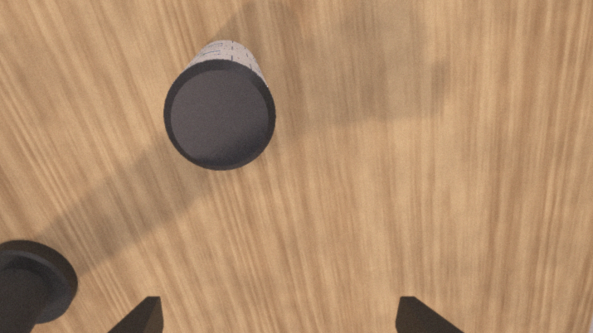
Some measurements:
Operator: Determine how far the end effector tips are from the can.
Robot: 0.092 m
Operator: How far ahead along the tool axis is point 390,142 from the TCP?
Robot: 0.195 m
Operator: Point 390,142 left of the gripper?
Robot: no
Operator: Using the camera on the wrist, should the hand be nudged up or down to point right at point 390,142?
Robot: up
